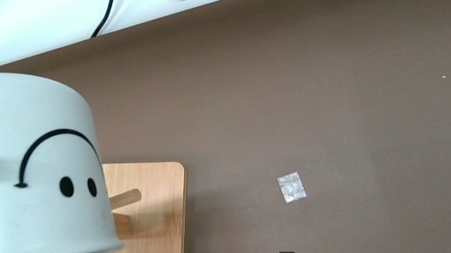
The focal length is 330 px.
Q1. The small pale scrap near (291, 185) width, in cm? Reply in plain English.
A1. roughly 2.4 cm

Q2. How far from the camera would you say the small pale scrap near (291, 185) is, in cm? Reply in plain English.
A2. 37.8 cm, roughly.

